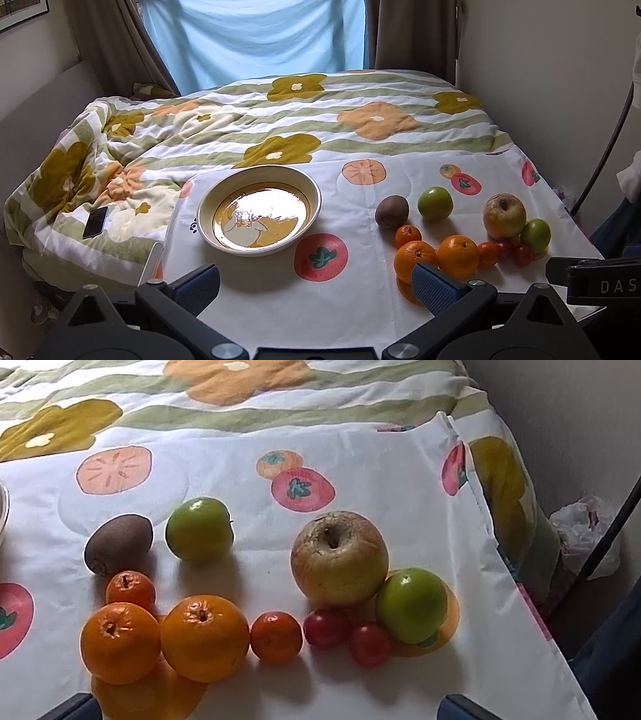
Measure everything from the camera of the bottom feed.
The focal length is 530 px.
**Any idea how wide the yellow-red apple at 337,556 is? Round it.**
Looks like 3 in.

**How far does the yellow-red apple at 337,556 sit from the kiwi at 118,544? Round it.**
Roughly 7 in.

